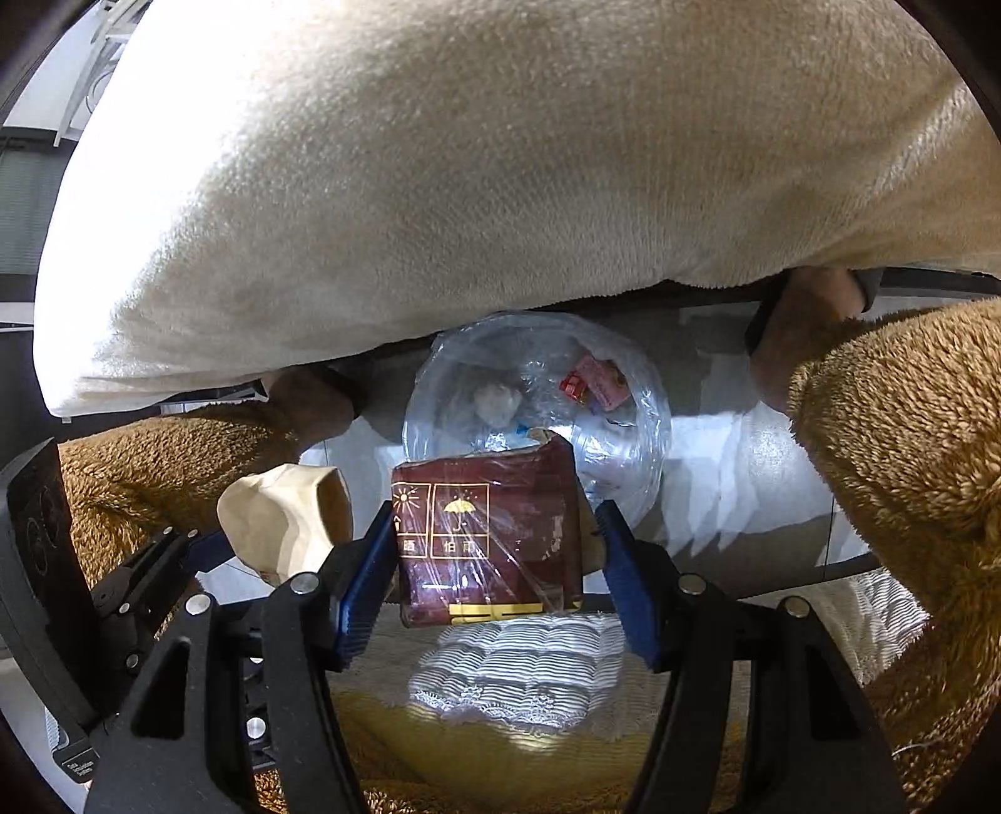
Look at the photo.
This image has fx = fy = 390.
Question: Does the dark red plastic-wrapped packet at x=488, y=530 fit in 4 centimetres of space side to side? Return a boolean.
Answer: False

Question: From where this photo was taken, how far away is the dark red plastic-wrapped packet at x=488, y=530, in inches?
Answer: 3.9

